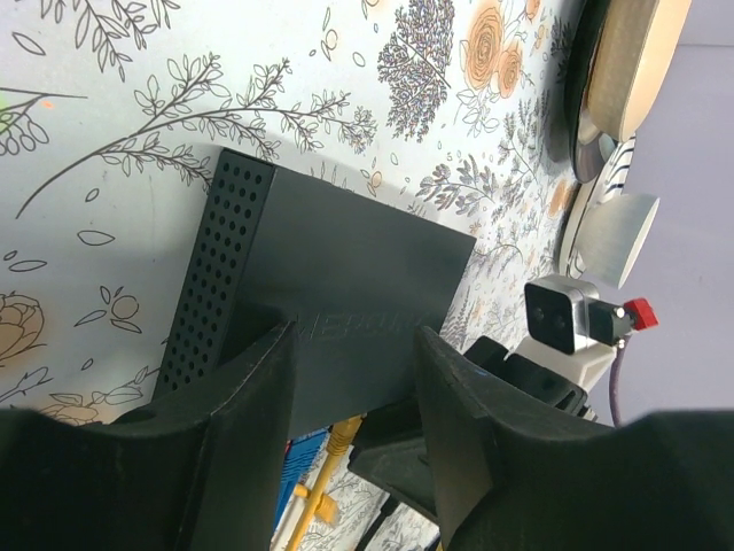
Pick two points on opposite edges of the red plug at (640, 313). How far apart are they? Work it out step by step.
Physical size ≈ 1.7 cm
Opposite edges: (635, 299), (647, 328)
Size in the image = √((647 - 635)² + (328 - 299)²) = 31 px
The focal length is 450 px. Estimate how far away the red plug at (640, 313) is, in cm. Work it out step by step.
Depth = focal length × physical size / size in the image = 450 × 1.7 / 31 = 24.7 cm
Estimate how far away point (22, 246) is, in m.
0.103
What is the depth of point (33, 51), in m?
0.092
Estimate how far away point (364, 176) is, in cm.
19.3
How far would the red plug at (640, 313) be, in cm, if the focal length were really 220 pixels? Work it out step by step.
Depth = focal length × physical size / size in the image = 220 × 1.7 / 31 = 12.1 cm
